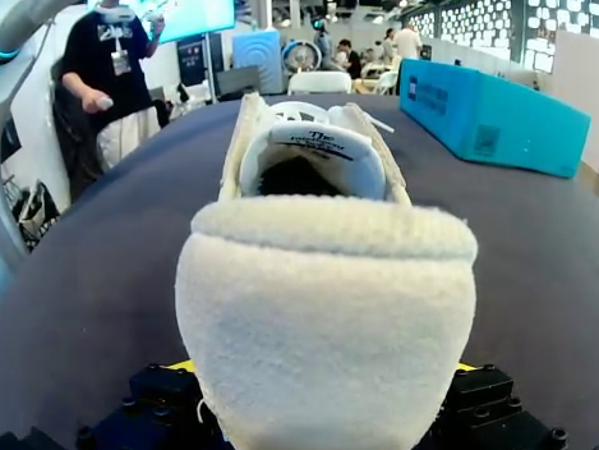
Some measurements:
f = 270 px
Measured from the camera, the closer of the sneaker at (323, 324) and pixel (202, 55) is the sneaker at (323, 324).
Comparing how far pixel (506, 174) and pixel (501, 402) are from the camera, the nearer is pixel (501, 402).
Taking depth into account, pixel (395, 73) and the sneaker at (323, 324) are 2.649 meters apart.
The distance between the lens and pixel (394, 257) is 0.050 meters.
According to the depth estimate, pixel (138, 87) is 1.006 meters from the camera.
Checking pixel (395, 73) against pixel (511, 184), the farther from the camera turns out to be pixel (395, 73).
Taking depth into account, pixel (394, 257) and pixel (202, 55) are 5.064 meters apart.
